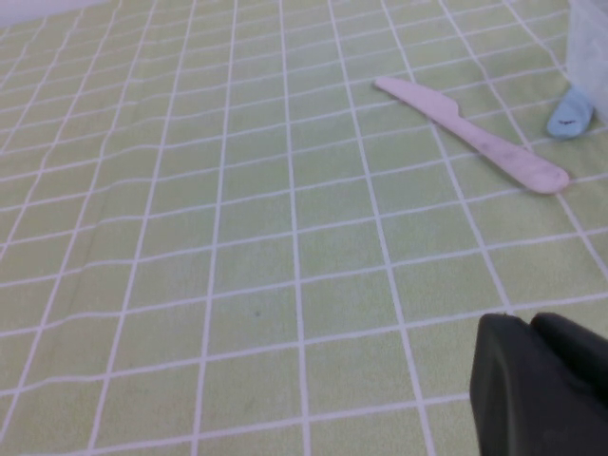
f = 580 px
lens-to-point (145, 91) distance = 54.9 cm.
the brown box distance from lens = No brown box visible.
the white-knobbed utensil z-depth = Not found.
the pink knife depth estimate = 38.5 cm.
